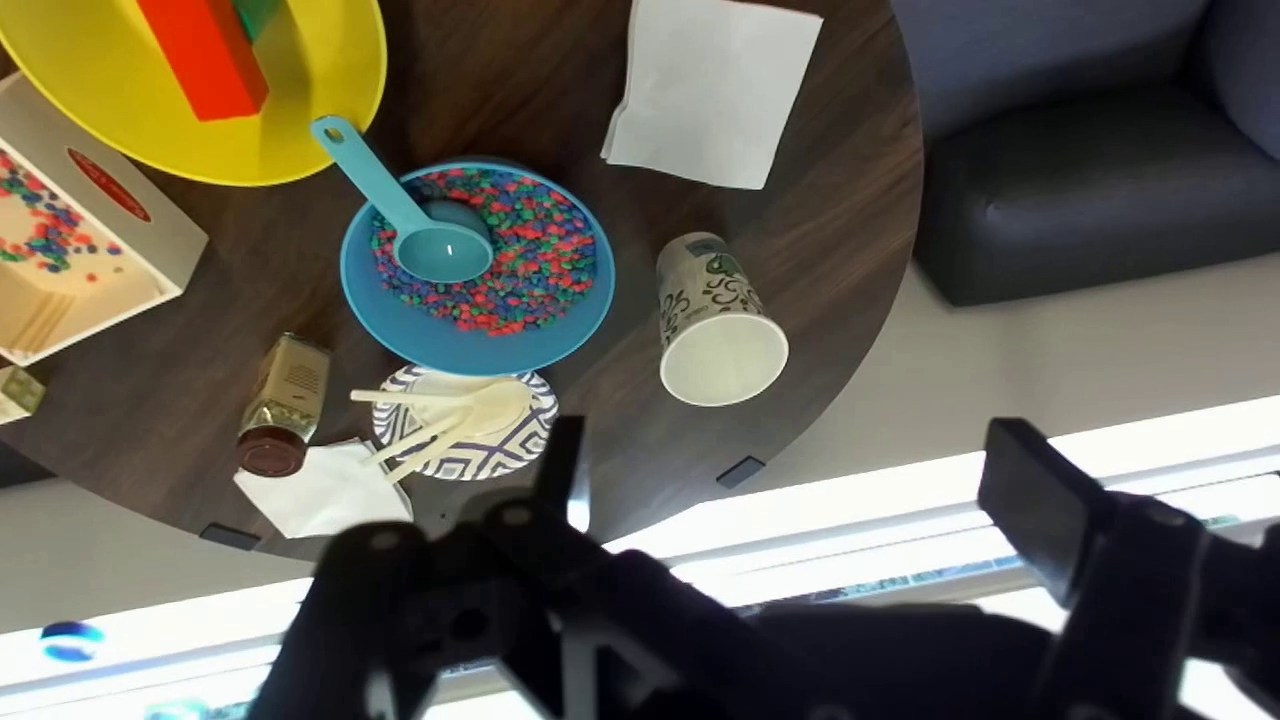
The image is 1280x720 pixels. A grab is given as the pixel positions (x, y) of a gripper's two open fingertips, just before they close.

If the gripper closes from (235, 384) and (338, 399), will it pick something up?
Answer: No

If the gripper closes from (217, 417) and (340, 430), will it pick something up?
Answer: Yes

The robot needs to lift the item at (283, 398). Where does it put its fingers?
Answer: [[228, 416], [328, 433]]

